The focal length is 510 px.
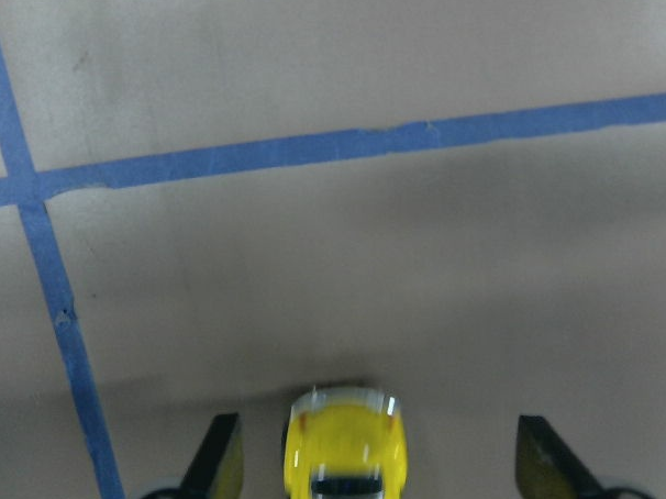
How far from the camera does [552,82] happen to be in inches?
7.37

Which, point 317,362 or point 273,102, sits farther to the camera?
point 317,362

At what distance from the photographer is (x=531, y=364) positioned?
0.214 m

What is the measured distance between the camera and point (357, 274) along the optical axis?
0.203 metres

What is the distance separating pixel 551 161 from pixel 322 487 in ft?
0.481

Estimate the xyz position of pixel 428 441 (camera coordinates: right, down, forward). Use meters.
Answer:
(0.041, 0.084, 0.221)

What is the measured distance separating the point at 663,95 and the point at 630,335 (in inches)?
3.79

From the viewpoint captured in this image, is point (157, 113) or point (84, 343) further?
point (84, 343)

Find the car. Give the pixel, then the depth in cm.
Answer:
[346, 455], 17.9 cm

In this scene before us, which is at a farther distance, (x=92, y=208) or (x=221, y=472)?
(x=92, y=208)

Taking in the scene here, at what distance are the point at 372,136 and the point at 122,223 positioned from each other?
0.332ft

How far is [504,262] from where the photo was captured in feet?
0.666

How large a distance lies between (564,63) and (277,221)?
12.1 cm

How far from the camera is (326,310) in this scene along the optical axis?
0.206m

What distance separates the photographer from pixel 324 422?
0.590 feet

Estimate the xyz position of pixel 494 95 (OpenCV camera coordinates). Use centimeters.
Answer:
(5.9, -5.7, 18.8)

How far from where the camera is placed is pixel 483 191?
19.6cm

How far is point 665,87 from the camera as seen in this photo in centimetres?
18.8
